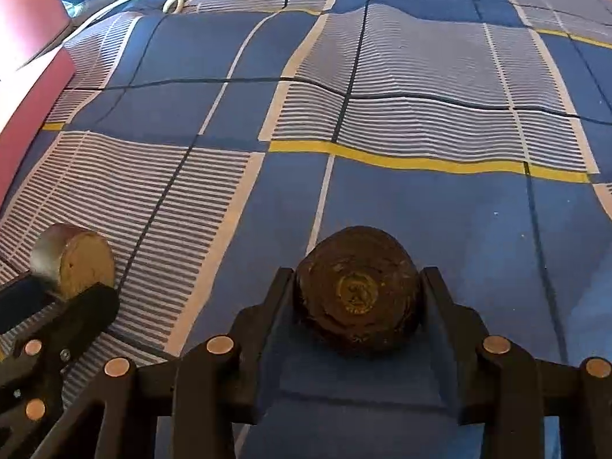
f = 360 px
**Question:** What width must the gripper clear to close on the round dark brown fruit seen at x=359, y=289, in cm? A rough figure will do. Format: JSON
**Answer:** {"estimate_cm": 4}

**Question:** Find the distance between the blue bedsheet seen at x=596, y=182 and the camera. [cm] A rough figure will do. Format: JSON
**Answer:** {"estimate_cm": 14}

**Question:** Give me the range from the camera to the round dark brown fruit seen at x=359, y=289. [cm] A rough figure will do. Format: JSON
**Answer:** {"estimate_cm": 10}

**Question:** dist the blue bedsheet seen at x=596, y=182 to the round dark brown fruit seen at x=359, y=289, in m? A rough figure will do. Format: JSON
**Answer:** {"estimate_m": 0.13}

